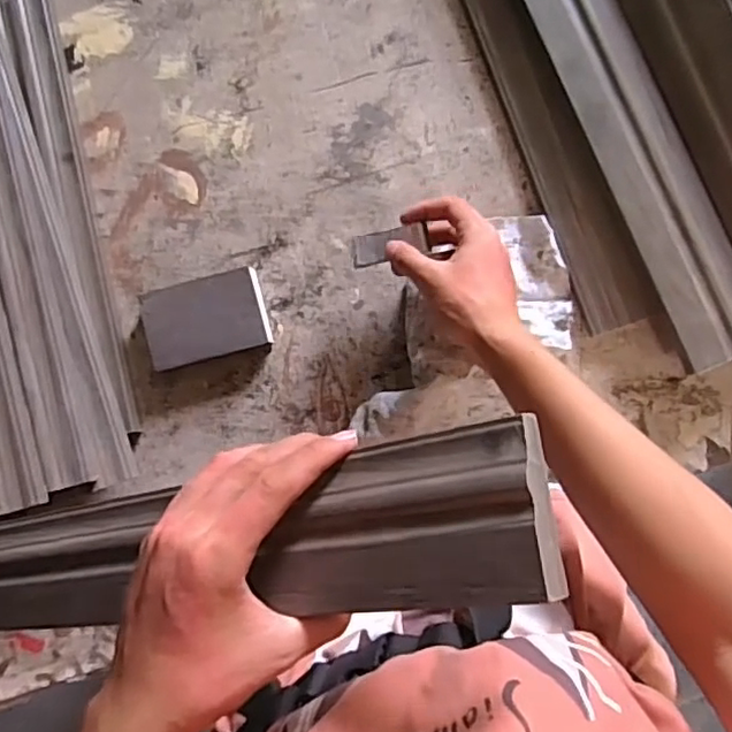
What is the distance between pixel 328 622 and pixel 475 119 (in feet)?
1.49

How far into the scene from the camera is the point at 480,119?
612 mm

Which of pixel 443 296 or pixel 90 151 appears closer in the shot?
pixel 443 296

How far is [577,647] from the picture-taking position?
0.36 m

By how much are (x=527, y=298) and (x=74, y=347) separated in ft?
1.29

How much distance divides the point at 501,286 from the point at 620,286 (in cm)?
16.2

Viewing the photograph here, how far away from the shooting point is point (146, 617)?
0.33 metres

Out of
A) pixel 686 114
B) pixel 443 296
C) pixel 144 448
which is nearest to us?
pixel 443 296

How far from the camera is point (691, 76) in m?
0.54

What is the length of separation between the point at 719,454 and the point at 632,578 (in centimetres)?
24.6

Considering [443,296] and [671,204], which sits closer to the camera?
[443,296]

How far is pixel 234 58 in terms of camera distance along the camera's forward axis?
63.5cm

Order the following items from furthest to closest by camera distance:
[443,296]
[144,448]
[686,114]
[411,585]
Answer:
1. [144,448]
2. [686,114]
3. [443,296]
4. [411,585]

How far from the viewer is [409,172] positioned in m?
0.62

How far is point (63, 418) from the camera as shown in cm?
58.1

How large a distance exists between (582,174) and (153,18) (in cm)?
42.3

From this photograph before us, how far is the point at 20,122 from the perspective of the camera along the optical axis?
0.61 metres

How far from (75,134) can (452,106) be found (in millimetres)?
345

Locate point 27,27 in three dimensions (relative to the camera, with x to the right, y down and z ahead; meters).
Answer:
(-0.309, -0.313, 0.639)

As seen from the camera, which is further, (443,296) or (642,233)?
(642,233)

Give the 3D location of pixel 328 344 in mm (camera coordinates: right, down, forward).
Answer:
(-32, -21, 619)

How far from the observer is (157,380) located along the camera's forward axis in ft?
2.08

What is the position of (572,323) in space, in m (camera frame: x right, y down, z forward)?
(0.181, -0.038, 0.589)
